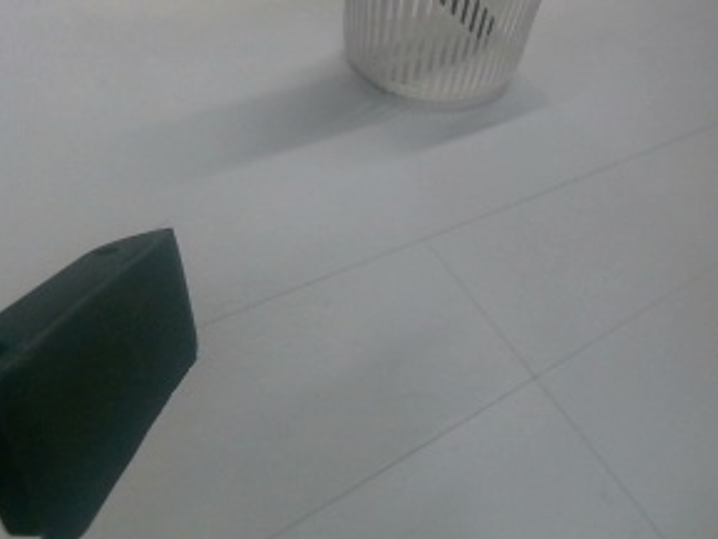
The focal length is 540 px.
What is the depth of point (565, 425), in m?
0.239
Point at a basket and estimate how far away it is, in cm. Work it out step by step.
Position in the image: (440, 55)
Endpoints: (346, 53), (522, 53)
Size in pixels = 522 - 346 = 176 px
Physical size ≈ 11.5 cm
Depth = focal length × physical size / size in pixels = 540 × 11.5 / 176 = 35.3 cm
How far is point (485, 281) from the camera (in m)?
0.278
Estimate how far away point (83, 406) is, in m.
0.062
